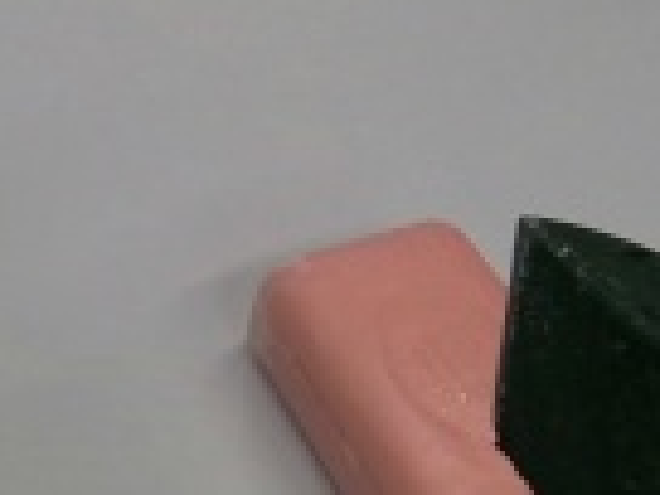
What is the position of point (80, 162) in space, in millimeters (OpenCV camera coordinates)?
(-66, -23, 274)

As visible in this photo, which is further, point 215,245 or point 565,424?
point 215,245

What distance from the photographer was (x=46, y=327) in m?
0.238

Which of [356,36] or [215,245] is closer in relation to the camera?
[215,245]

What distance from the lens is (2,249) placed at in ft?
0.815

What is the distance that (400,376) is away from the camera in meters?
0.224

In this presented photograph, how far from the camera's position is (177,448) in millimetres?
228

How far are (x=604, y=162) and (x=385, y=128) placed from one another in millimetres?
64

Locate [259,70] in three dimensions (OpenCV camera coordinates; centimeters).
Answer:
(-2.1, -5.3, 31.7)

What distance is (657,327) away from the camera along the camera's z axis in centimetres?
8.9

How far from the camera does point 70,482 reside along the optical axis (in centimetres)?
21.5

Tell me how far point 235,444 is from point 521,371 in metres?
0.137

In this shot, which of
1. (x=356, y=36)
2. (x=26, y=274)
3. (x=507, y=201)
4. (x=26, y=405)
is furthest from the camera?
(x=356, y=36)

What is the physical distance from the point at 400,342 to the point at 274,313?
27 mm

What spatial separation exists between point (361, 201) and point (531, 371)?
19.2 centimetres

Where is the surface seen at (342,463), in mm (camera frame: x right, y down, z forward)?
(2, 44, 224)

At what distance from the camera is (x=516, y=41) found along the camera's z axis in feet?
1.185

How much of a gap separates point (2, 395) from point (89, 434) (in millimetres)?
21

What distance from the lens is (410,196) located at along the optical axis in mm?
300

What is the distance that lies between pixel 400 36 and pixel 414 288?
0.430ft

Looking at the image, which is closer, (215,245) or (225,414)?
(225,414)

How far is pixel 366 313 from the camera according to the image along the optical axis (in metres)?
0.232

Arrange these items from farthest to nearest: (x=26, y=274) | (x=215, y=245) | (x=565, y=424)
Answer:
(x=215, y=245) → (x=26, y=274) → (x=565, y=424)
